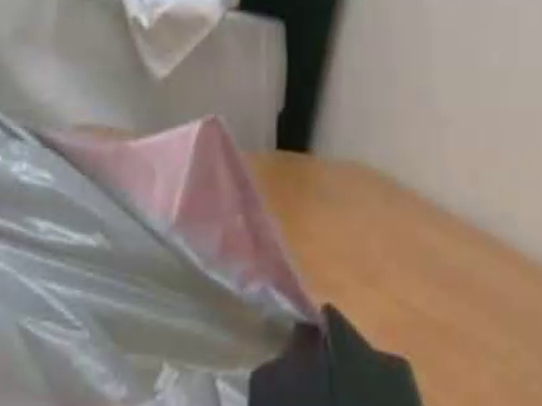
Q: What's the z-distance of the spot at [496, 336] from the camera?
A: I'd say 13.7 in.
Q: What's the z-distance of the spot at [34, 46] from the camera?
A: I'd say 21.1 in.
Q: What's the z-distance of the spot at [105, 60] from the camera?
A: I'd say 22.8 in.
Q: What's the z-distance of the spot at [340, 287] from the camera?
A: I'd say 13.7 in.
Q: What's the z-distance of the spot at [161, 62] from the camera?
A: I'd say 23.3 in.
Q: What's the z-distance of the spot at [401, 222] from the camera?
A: I'd say 20.2 in.
